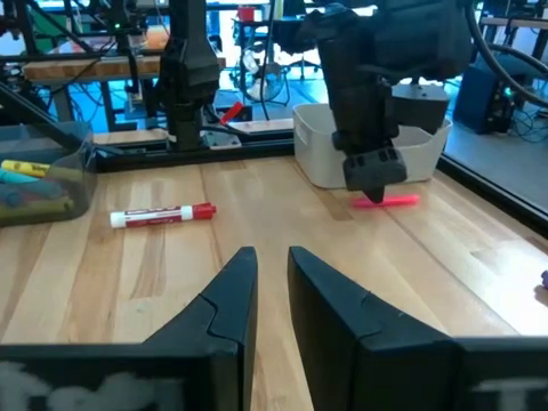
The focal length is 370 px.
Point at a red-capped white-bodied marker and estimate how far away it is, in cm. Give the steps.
Pixel: (201, 211)
Edges: (111, 220), (216, 210)
Size in the image = √((216 - 111)² + (220 - 210)²) = 105 px
True size ≈ 11.9 cm
Distance = focal length × true size / size in the image = 370 × 11.9 / 105 = 41.9 cm
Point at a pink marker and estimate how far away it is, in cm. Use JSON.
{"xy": [407, 200], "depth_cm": 46.8}
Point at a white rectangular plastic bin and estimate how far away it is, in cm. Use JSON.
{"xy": [322, 166], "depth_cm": 49.2}
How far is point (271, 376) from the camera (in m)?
0.264
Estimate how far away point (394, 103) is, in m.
0.373
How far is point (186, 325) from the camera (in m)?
0.062
